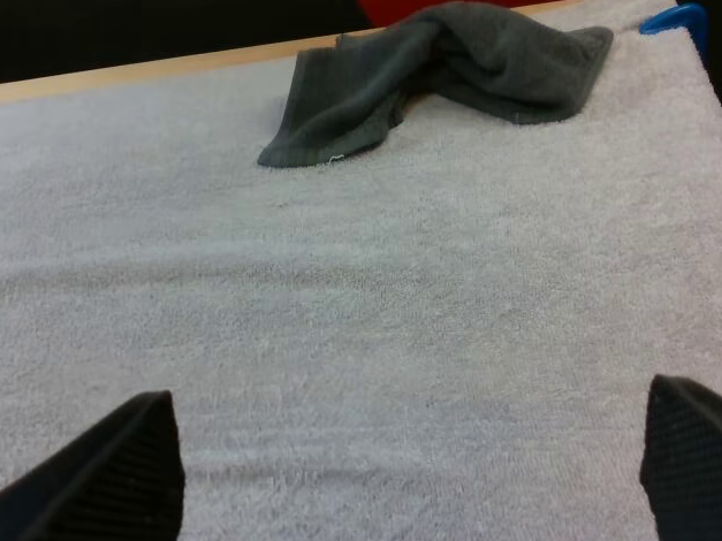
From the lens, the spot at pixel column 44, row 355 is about 48 centimeters away.
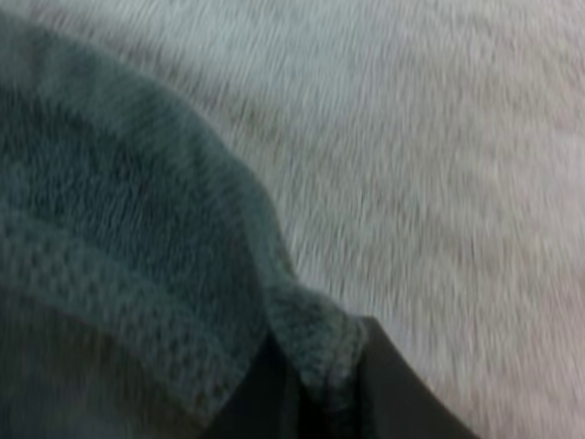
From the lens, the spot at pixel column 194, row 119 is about 24 centimeters away.
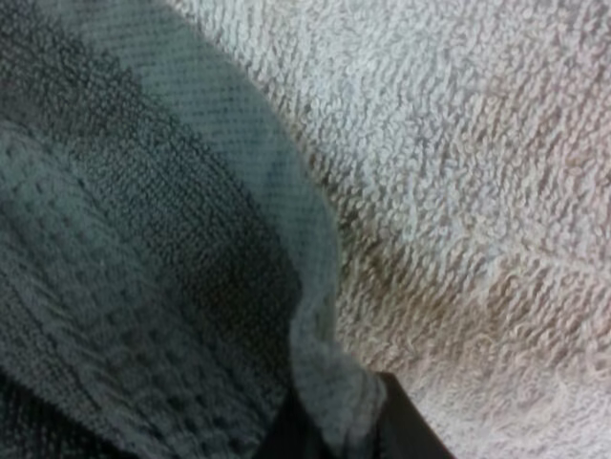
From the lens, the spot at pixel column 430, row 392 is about 15 centimeters away.
